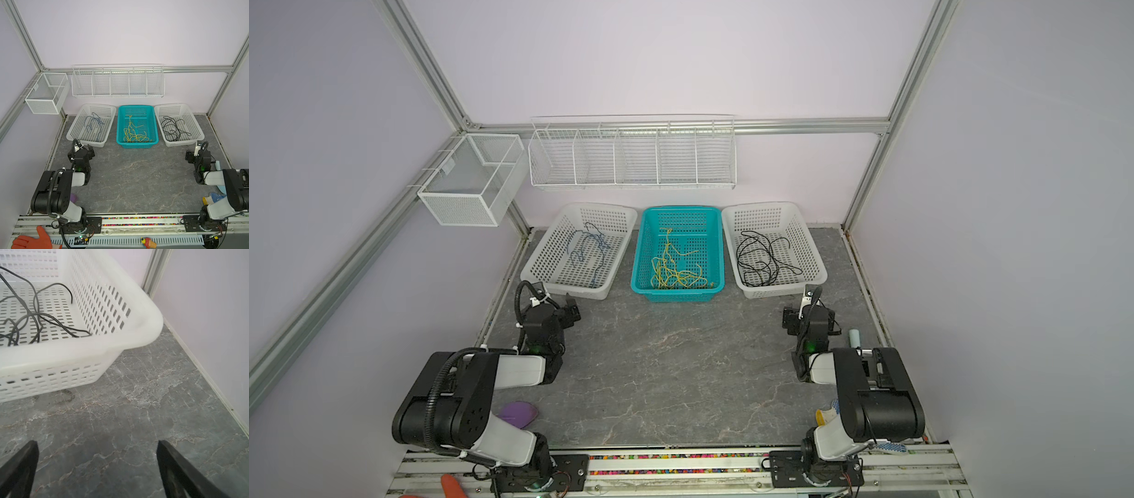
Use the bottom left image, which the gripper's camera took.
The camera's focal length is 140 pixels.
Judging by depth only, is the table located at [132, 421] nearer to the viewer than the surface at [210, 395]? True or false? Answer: True
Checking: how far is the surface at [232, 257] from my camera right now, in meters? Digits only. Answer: 0.266
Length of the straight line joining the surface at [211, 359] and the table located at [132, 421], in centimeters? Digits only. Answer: 21.5
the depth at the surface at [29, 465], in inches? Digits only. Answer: 3.2
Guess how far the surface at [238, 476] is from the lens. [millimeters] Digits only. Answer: 177
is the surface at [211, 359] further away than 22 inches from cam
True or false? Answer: False
